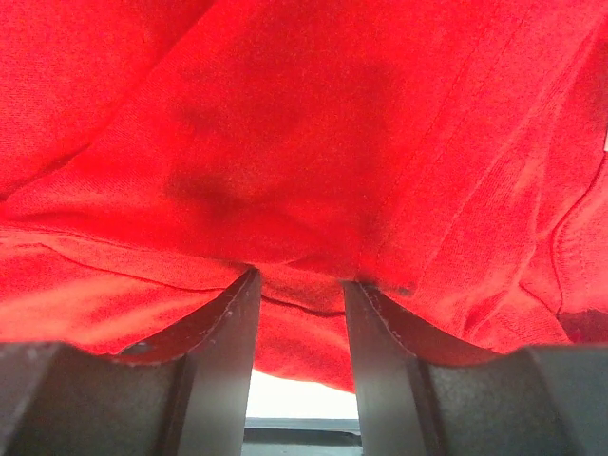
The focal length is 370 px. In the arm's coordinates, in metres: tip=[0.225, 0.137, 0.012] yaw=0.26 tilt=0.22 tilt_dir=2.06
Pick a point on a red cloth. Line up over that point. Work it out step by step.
Red cloth: at (408, 146)
Where the gripper would land: (301, 276)
Gap right in the image: about 0.031 m
Gap up in the image: about 0.061 m
Image right, in the arm's axes = (cos(yaw), sin(yaw)) = (cos(0.26), sin(0.26)) = (0.966, 0.257)
Image up, in the arm's axes = (-sin(yaw), cos(yaw)) = (-0.257, 0.966)
Move = gap right * image right + gap up * image up = 0.031 * (0.966, 0.257) + 0.061 * (-0.257, 0.966) = (0.014, 0.067) m
Goal = tip + move = (0.225, 0.137) + (0.014, 0.067) = (0.239, 0.204) m
Length of the move = sqrt(0.014^2 + 0.067^2) = 0.068 m
Lined up before the move (within 0.02 m)? 0.068 >= 0.02, so no
